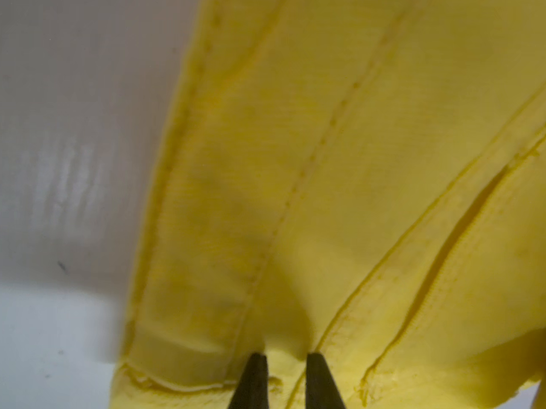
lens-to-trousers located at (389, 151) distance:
8 cm
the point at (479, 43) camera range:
7 cm
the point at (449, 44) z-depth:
7 cm
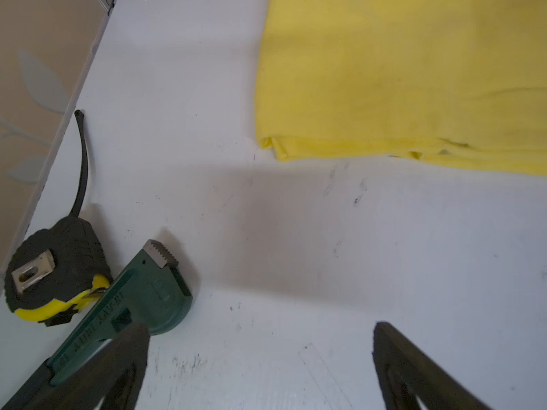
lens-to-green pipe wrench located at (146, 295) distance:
17 cm
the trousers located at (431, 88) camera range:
18 cm
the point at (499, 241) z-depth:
17 cm
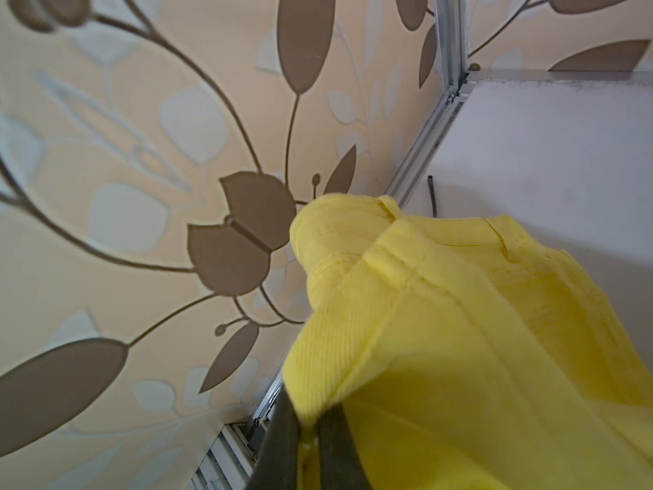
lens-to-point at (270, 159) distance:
31 cm
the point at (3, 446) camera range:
22 cm
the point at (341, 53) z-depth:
34 cm
